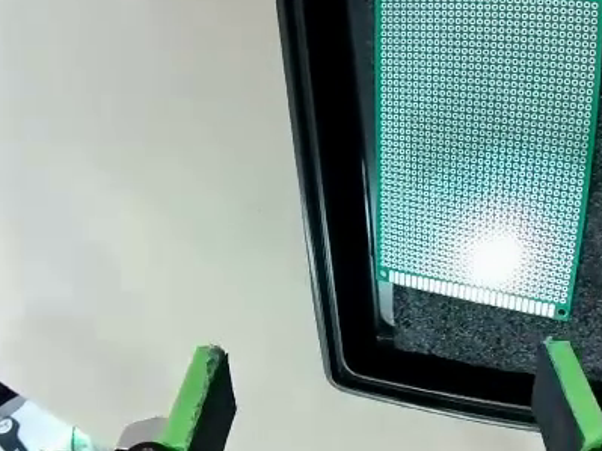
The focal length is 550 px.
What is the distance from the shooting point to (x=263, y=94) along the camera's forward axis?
237 millimetres

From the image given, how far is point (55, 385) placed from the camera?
496 mm

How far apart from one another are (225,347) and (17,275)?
25.5 cm

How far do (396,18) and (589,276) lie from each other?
11.8cm

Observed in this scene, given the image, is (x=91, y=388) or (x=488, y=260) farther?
(x=91, y=388)

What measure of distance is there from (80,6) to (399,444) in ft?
0.999

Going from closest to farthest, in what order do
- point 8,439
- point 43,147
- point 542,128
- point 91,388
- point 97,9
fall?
1. point 542,128
2. point 97,9
3. point 43,147
4. point 91,388
5. point 8,439

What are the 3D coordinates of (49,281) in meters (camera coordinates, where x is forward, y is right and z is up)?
(0.416, -0.209, -0.047)

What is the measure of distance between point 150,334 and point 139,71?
0.575 feet

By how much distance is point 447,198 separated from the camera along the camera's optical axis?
19.7cm

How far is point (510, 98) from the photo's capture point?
0.171 metres

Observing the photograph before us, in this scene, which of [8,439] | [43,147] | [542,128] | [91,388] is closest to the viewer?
[542,128]

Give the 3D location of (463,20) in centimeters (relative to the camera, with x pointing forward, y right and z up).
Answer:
(17.1, 5.5, 7.1)

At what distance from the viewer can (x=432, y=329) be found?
220 mm

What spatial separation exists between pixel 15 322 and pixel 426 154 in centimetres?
46.9

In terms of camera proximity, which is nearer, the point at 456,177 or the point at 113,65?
the point at 456,177

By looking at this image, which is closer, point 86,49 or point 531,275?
point 531,275

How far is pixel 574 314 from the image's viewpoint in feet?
0.603

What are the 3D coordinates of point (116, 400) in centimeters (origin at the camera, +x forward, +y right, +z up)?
(42.6, -15.8, -14.7)

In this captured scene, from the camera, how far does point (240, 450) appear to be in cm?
35.2

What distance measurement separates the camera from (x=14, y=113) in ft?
1.191

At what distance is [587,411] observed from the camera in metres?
0.095
